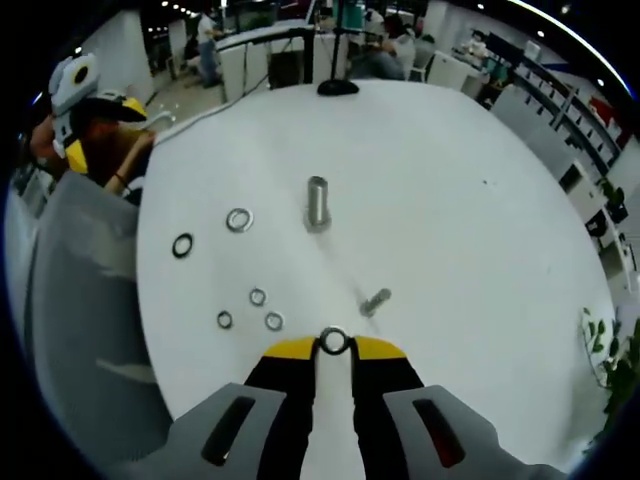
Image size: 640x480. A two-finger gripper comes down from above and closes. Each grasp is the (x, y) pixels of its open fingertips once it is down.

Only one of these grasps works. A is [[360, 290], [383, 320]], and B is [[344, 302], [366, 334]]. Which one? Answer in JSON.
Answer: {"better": "A", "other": "misses"}

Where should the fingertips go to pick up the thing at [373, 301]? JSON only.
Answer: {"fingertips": [[351, 306], [396, 300]]}

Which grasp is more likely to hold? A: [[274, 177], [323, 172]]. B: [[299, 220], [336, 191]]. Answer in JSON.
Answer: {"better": "B", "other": "misses"}

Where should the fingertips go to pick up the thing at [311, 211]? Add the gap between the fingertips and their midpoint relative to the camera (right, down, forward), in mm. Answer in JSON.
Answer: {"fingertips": [[299, 201], [336, 207]], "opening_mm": 38, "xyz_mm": [-10, -41, 212]}

